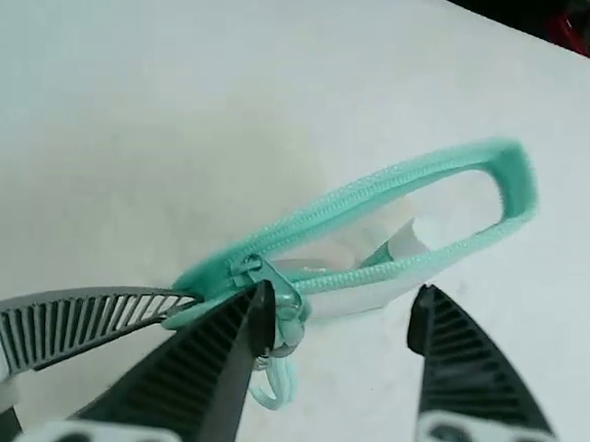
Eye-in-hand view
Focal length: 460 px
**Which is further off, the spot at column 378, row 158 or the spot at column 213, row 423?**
spot at column 378, row 158

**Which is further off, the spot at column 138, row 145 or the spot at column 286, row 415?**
spot at column 138, row 145

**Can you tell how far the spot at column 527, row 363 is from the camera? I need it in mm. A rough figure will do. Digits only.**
336

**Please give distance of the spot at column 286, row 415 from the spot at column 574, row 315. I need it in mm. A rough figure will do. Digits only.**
227

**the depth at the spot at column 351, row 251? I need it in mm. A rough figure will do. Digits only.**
356

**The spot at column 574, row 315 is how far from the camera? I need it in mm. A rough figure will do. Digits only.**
347

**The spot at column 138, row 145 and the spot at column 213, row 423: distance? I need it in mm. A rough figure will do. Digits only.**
322

